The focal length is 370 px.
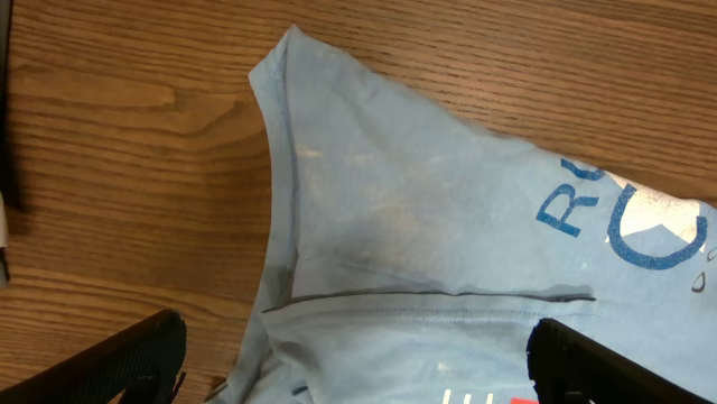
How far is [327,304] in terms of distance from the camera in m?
0.227

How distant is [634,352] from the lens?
0.749 ft

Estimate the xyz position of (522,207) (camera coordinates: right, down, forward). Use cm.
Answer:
(9.5, 0.2, 21.4)

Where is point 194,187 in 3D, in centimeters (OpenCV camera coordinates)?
(-10.0, -0.9, 21.8)

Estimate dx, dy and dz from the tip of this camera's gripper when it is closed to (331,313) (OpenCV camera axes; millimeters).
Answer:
(-18, 35, 133)

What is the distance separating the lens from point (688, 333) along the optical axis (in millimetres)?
224

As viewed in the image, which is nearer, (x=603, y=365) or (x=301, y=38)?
(x=603, y=365)

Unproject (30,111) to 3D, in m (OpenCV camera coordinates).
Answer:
(-0.192, -0.053, 0.210)

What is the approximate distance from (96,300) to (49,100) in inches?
4.85

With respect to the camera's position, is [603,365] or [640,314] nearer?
[603,365]

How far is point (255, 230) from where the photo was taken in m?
0.223

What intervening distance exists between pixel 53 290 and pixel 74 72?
13.5cm

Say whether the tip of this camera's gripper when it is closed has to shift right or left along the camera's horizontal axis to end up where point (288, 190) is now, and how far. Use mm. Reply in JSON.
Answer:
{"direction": "left", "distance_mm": 42}

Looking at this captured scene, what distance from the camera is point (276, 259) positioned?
0.735 ft

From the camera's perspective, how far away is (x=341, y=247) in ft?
0.734

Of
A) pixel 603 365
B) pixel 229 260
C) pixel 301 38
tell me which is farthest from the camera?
pixel 229 260

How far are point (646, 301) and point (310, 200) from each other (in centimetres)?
21.4

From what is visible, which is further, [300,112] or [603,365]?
[300,112]

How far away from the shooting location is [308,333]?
228 mm

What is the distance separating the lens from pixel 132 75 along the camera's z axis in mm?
207

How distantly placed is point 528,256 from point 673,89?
0.130 meters

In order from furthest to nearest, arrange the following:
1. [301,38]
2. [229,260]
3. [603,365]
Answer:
[229,260], [301,38], [603,365]

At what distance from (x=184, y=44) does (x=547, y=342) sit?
0.224 meters

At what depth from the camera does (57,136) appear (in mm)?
212

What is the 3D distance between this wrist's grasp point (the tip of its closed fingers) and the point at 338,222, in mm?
128

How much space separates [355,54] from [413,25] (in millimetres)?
37

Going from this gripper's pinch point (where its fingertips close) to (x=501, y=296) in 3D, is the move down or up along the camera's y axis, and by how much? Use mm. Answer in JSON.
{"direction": "down", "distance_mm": 23}
